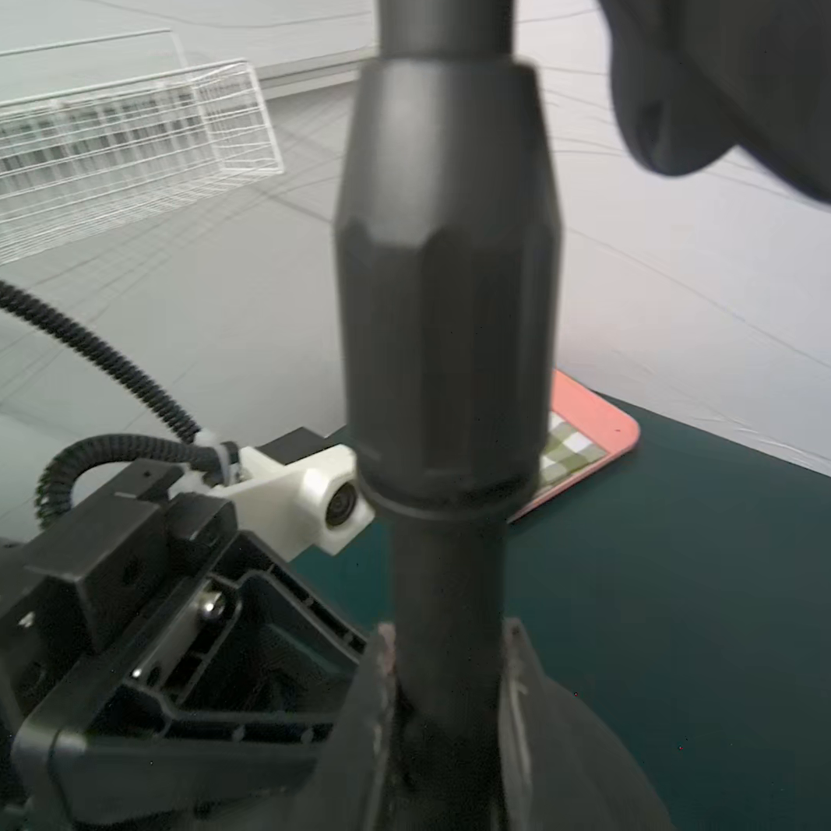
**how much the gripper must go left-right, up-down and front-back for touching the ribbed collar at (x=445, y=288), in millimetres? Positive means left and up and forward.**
(-1, 70, -12)

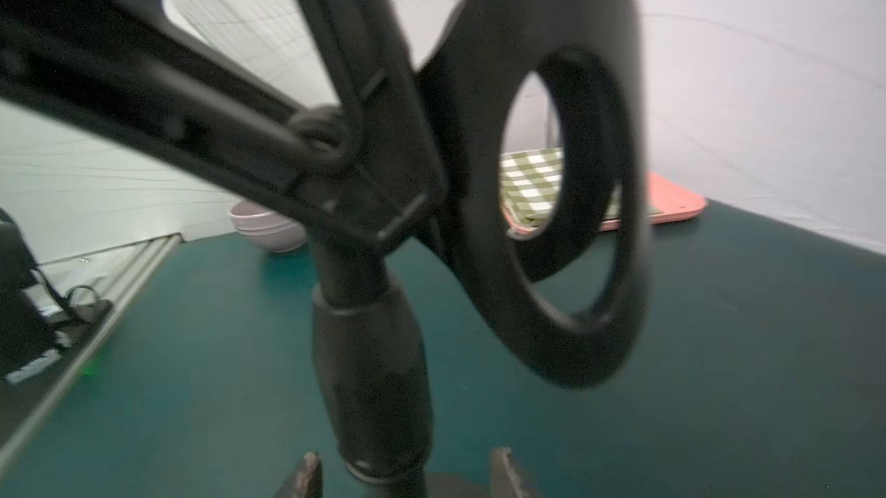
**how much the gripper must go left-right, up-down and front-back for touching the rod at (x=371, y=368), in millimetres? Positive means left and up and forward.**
(6, 42, -9)

